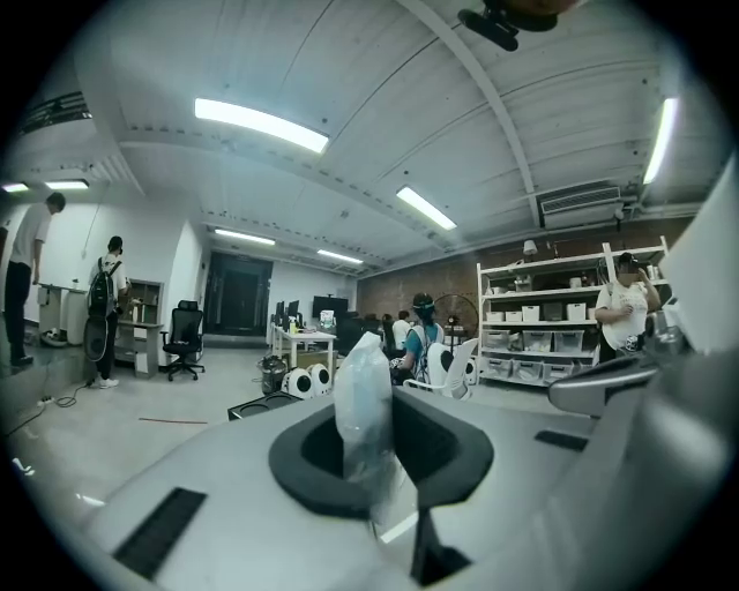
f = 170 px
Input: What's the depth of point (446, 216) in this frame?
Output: About 219.1 cm
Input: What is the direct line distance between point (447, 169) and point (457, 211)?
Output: About 98.0 cm
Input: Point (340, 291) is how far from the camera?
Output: About 551.8 cm
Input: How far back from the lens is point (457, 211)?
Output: About 257.2 cm
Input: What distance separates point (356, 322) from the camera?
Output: About 324.3 cm
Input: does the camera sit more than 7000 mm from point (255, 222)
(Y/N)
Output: N
